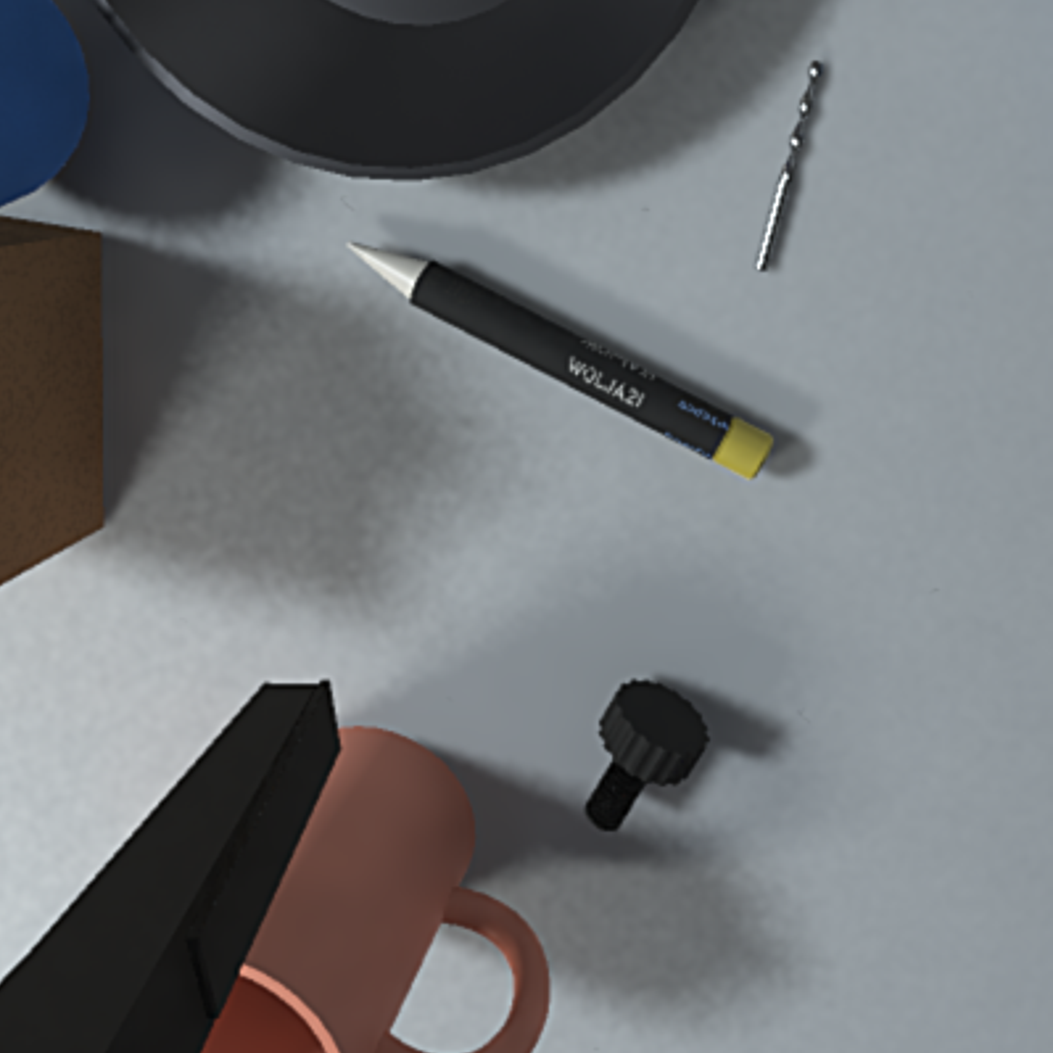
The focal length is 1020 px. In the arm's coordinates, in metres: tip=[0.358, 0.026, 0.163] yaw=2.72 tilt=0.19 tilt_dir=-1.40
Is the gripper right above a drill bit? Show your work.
Drill bit: pixel (787, 172)
Going straight down, the gripper lands at: (774, 351)
Offset right in the picture ≈ 0.003 m
Offset up in the picture ≈ 0.045 m
Picture right, in the arm's axes = (cos(yaw), sin(yaw)) = (cos(2.72), sin(2.72)) = (-0.912, 0.409)
Picture up, in the arm's axes = (-sin(yaw), cos(yaw)) = (-0.409, -0.912)
Move = offset right × picture right + offset up × picture up = 0.003 × (-0.912, 0.409) + 0.045 × (-0.409, -0.912) = (-0.021, -0.040) m
Goal = tip + move = (0.358, 0.026) + (-0.021, -0.040) = (0.337, -0.014) m
Distance to move = √((-0.021)² + (-0.040)²) = 0.045 m
Lined up (within 0.02 m)? 0.045 ≥ 0.02, so no
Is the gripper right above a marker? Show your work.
Marker: pixel (574, 360)
Going straight down, the gripper lands at: (774, 351)
Offset right in the picture ≈ -0.050 m
Offset up in the picture ≈ -0.001 m
Picture right, in the arm's axes = (cos(yaw), sin(yaw)) = (cos(2.72), sin(2.72)) = (-0.912, 0.409)
Picture up, in the arm's axes = (-sin(yaw), cos(yaw)) = (-0.409, -0.912)
Move = offset right × picture right + offset up × picture up = -0.050 × (-0.912, 0.409) + (-0.001) × (-0.409, -0.912) = (0.046, -0.020) m
Goal = tip + move = (0.358, 0.026) + (0.046, -0.020) = (0.404, 0.006) m
Distance to move = √(0.046² + (-0.020)²) = 0.050 m
Lined up (within 0.02 m)? 0.050 ≥ 0.02, so no
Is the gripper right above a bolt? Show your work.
Bolt: pixel (645, 748)
Going straight down, the gripper lands at: (774, 351)
Offset right in the picture ≈ -0.030 m
Offset up in the picture ≈ -0.101 m
Picture right, in the arm's axes = (cos(yaw), sin(yaw)) = (cos(2.72), sin(2.72)) = (-0.912, 0.409)
Picture up, in the arm's axes = (-sin(yaw), cos(yaw)) = (-0.409, -0.912)
Move = offset right × picture right + offset up × picture up = -0.030 × (-0.912, 0.409) + (-0.101) × (-0.409, -0.912) = (0.069, 0.080) m
Goal = tip + move = (0.358, 0.026) + (0.069, 0.080) = (0.427, 0.106) m
Distance to move = √(0.069² + 0.080²) = 0.106 m
Lined up (within 0.02 m)? 0.106 ≥ 0.02, so no
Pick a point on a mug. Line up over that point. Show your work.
Mug: pixel (370, 938)
Going straight down, the gripper lands at: (774, 351)
Offset right in the picture ≈ -0.093 m
Offset up in the picture ≈ -0.136 m
Picture right, in the arm's axes = (cos(yaw), sin(yaw)) = (cos(2.72), sin(2.72)) = (-0.912, 0.409)
Picture up, in the arm's axes = (-sin(yaw), cos(yaw)) = (-0.409, -0.912)
Move = offset right × picture right + offset up × picture up = -0.093 × (-0.912, 0.409) + (-0.136) × (-0.409, -0.912) = (0.140, 0.086) m
Goal = tip + move = (0.358, 0.026) + (0.140, 0.086) = (0.498, 0.112) m
Distance to move = √(0.140² + 0.086²) = 0.164 m
Lined up already (within 0.02 m)? 0.164 ≥ 0.02, so no
